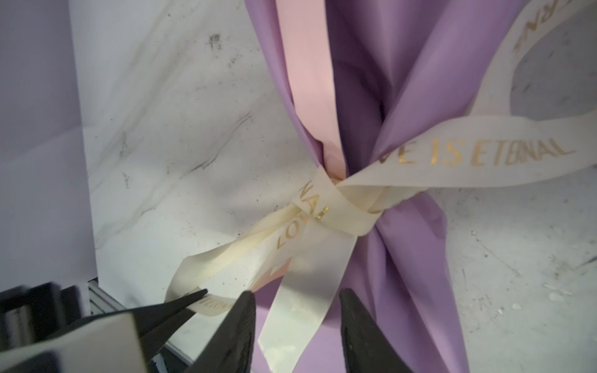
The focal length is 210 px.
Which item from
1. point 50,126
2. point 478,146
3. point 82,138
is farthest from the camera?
point 82,138

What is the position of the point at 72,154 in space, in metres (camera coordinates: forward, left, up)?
(0.458, 0.485, 0.053)

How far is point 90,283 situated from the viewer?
0.492 m

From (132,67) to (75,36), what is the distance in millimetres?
235

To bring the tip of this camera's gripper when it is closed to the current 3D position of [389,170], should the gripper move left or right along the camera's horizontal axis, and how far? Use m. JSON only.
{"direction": "right", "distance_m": 0.041}

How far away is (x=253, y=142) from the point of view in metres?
0.216

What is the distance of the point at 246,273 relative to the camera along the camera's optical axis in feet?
0.777

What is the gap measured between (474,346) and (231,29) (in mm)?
321

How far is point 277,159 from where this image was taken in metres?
0.203

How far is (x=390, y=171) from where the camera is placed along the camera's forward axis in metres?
0.088

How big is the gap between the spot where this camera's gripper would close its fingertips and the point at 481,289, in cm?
12.9

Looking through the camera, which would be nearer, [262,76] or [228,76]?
[262,76]

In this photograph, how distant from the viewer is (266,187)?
0.213 meters

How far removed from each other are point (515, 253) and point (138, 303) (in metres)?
0.508

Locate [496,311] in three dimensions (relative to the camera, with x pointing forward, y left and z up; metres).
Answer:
(0.132, -0.128, -0.078)

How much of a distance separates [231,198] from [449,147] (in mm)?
207

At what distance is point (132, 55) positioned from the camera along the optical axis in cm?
31.4

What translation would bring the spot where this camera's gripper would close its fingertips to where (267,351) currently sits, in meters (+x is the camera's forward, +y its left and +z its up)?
(0.028, 0.014, -0.043)

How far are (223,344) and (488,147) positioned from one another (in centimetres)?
11.5

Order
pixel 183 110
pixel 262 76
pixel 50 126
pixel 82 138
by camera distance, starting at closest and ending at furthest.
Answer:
pixel 262 76
pixel 183 110
pixel 50 126
pixel 82 138

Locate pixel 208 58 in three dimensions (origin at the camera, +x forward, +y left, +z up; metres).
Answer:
(0.237, 0.097, 0.129)

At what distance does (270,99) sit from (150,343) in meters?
0.194

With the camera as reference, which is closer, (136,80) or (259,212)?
(259,212)

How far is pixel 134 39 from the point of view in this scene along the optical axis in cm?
30.6

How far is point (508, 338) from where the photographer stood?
13.0cm

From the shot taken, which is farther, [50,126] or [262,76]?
[50,126]

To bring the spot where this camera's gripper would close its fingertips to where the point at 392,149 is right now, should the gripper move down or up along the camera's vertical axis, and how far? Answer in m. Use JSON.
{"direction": "up", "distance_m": 0.063}
